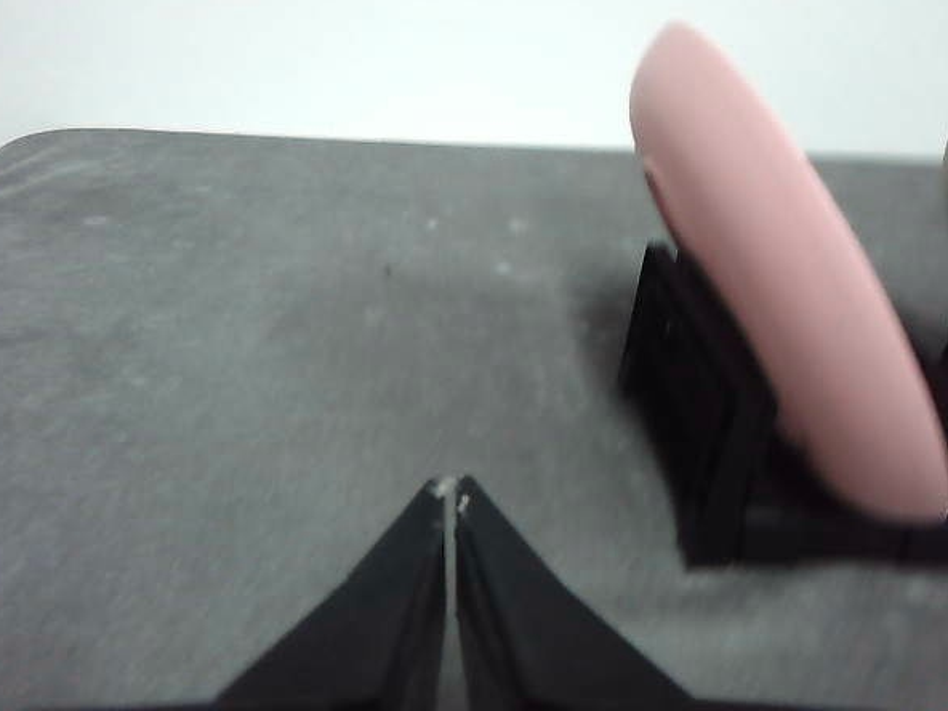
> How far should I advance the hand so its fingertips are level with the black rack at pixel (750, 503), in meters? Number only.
0.126
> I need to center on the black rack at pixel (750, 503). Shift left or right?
right
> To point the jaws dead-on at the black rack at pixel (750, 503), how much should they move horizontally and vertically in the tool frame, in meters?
right 0.110, down 0.085
